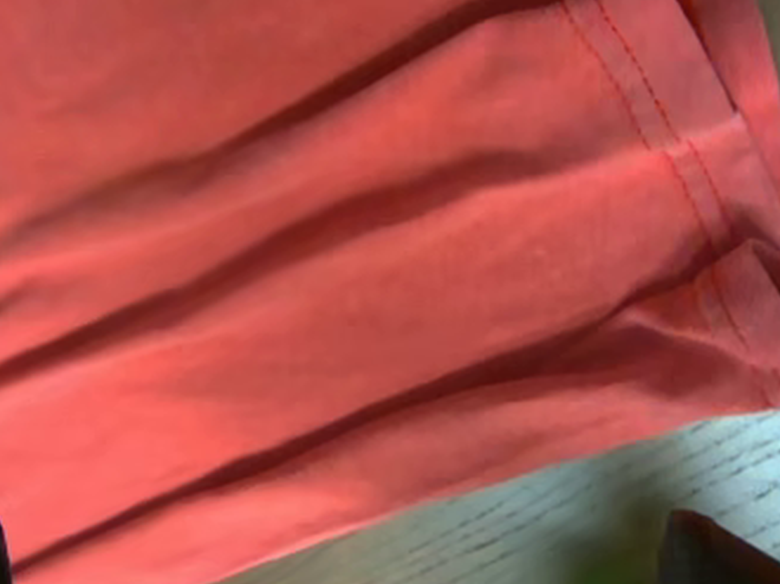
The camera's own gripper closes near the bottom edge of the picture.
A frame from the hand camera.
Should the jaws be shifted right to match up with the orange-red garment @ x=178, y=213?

no

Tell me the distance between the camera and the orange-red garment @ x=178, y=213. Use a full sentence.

Relative to the camera, the orange-red garment @ x=178, y=213 sits at a depth of 23.6 cm.

